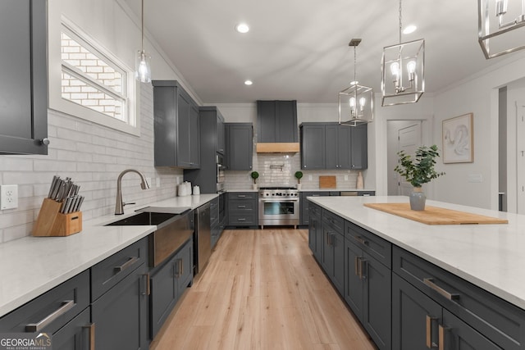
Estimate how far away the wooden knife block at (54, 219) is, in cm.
131.4
